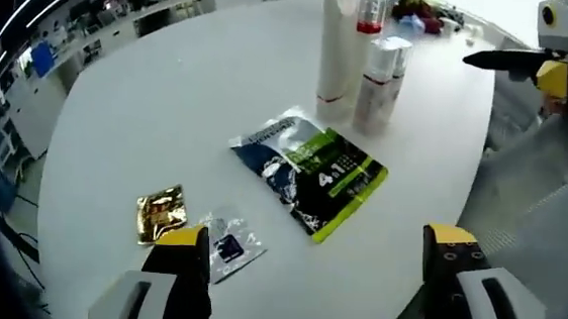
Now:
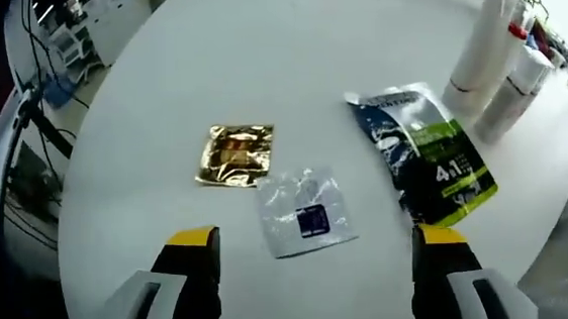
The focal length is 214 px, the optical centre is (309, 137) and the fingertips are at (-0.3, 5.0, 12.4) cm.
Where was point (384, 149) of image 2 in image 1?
[269, 176]
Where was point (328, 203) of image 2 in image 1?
[236, 231]
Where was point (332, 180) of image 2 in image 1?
[235, 213]
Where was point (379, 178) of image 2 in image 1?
[270, 199]
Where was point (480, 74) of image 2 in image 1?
[343, 79]
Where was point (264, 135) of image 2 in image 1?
[176, 195]
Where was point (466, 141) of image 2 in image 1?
[344, 143]
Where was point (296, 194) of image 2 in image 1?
[209, 232]
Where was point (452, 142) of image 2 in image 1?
[330, 149]
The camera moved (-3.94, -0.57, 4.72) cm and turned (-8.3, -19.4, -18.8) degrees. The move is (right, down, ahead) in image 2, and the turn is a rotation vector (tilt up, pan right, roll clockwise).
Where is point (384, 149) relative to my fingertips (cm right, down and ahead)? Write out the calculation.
Same point in image 1: (269, 176)
Lens distortion: too large to triangulate
Estimated depth ≈ 18.1 cm
Right of the camera ≈ 6.6 cm
Down from the camera ≈ 1.1 cm
From the fingertips = (right, down, depth) - fingertips = (6.6, 1.1, 18.1) - (-0.3, 5.0, 12.4) = (6.9, -3.9, 5.7) cm
Between the fingers? no
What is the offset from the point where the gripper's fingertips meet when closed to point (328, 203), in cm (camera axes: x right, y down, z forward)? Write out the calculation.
Same point in image 1: (236, 231)
Lens distortion: too large to triangulate
Estimated depth ≈ 15.7 cm
Right of the camera ≈ 1.5 cm
Down from the camera ≈ 5.0 cm
From the fingertips = (right, down, depth) - fingertips = (1.5, 5.0, 15.7) - (-0.3, 5.0, 12.4) = (1.8, 0.0, 3.3) cm
Between the fingers? no
